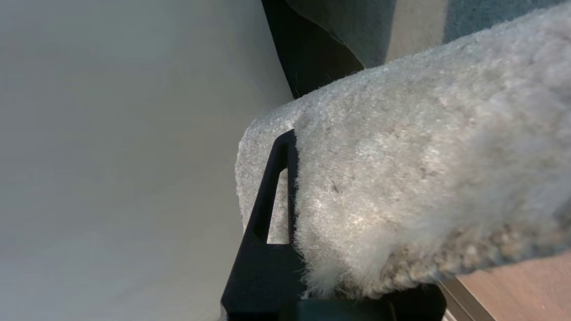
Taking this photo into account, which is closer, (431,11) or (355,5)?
(431,11)

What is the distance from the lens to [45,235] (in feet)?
0.829

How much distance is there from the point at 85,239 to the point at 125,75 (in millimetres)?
167

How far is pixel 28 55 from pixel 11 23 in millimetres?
16

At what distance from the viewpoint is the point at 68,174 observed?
22.4cm

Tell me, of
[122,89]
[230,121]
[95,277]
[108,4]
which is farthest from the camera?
[95,277]

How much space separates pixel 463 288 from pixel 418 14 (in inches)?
21.85

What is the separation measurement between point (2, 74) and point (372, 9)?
0.968 feet

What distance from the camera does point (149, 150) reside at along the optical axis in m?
0.251

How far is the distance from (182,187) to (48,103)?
0.144 m

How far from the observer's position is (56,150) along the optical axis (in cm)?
20.5

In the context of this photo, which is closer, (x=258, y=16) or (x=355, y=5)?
(x=258, y=16)

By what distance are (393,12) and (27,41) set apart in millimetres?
275

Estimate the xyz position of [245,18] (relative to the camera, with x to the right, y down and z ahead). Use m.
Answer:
(-0.027, -0.094, 0.217)

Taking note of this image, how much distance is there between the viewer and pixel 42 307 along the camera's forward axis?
1.044 ft

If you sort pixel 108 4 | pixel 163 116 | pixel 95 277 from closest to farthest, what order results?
pixel 108 4 < pixel 163 116 < pixel 95 277

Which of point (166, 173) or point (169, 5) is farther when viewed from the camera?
point (166, 173)

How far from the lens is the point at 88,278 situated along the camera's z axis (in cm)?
32.7

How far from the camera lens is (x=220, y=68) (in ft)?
0.763

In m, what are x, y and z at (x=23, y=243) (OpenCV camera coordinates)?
(-0.194, 0.061, 0.246)

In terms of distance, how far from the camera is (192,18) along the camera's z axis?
19.3 centimetres

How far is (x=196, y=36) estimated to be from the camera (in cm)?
20.3

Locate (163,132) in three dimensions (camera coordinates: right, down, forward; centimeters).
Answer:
(-9.0, -2.1, 24.6)
